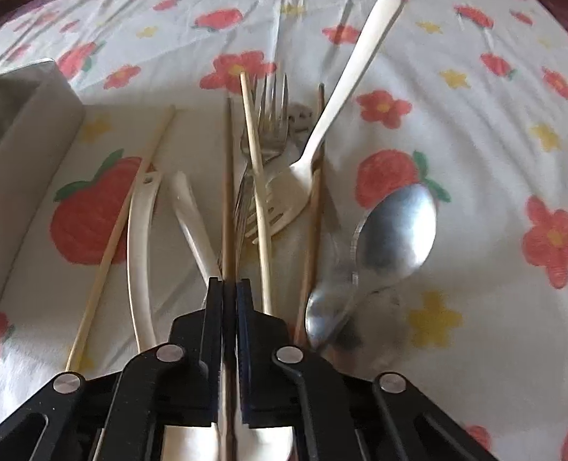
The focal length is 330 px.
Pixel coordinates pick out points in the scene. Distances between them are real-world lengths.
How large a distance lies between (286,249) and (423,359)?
0.083 metres

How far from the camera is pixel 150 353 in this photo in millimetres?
75

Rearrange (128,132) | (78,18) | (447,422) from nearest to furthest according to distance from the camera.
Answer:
(447,422)
(128,132)
(78,18)

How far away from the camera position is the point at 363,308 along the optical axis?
0.138 m

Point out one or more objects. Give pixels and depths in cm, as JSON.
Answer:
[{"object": "steel spoon", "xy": [394, 236], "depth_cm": 12.3}, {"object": "cream fork", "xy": [338, 105], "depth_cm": 15.0}, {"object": "counter", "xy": [498, 115], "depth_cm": 19.0}, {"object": "pale chopstick", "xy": [258, 179], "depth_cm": 16.6}, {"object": "brown chopstick", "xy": [227, 179], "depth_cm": 17.0}]

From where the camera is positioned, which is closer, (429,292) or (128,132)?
(429,292)

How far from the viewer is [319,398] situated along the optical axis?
68 millimetres

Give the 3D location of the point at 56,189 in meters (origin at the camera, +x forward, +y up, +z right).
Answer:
(0.185, 0.026, -0.154)

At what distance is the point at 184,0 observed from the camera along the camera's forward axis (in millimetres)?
305

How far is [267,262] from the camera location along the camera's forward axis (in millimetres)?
147

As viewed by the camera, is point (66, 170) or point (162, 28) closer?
point (66, 170)

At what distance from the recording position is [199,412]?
65 mm

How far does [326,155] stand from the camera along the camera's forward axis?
18.1cm

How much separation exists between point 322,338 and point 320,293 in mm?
19

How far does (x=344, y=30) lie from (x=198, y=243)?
0.722ft

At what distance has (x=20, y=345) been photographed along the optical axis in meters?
0.136

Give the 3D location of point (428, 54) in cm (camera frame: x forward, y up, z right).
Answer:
(22.3, 13.7, 12.4)

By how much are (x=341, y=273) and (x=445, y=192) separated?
79mm
